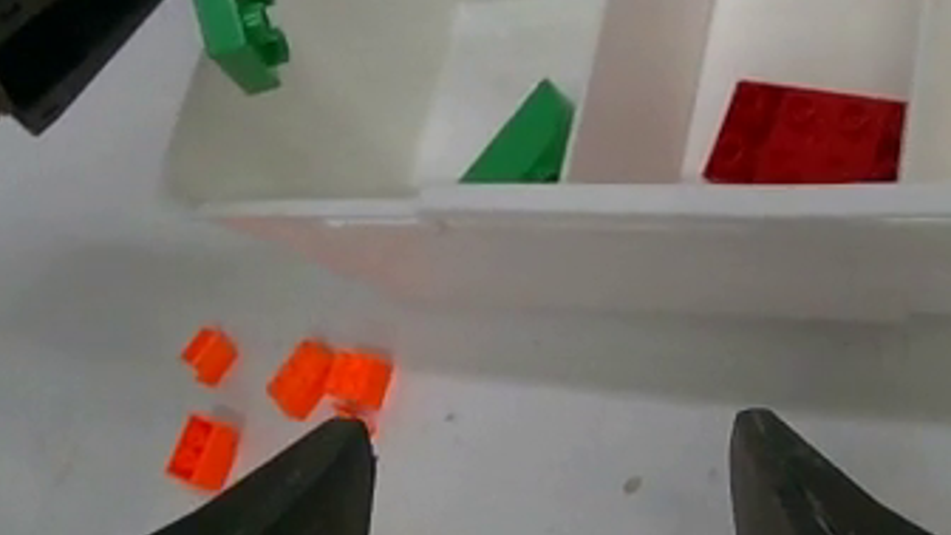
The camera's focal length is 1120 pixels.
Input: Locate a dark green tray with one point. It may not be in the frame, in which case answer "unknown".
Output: unknown
Input: In gripper-forward terms, how far away is the white tray seen at 810,244 from the tips? It may not be in the frame, in which case answer "unknown".
Output: 84 mm
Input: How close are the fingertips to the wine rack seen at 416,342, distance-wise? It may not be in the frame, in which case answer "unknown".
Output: unknown
Input: Where in the image can you see a red brick? It may not be in the frame, in which case answer "unknown".
Output: 808,134
